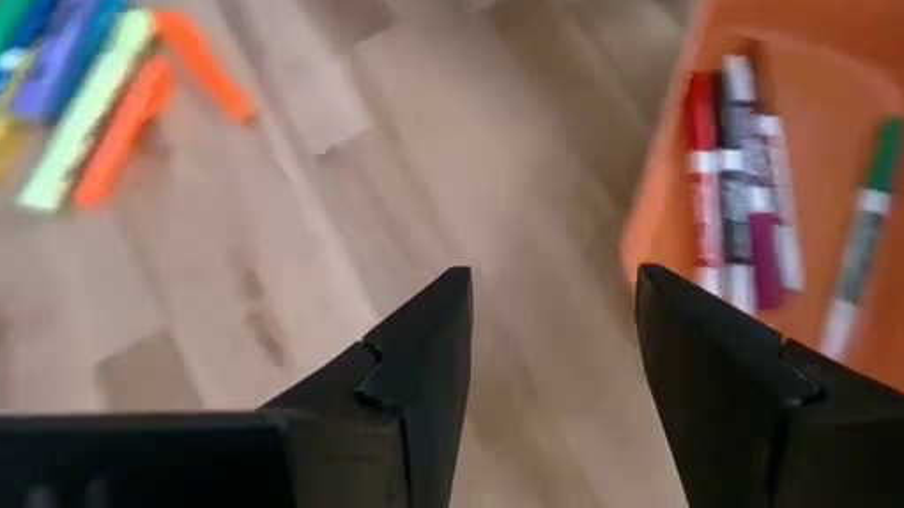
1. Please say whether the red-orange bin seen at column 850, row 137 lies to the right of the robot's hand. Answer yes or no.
Yes
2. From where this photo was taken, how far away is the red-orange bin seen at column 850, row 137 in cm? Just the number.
31
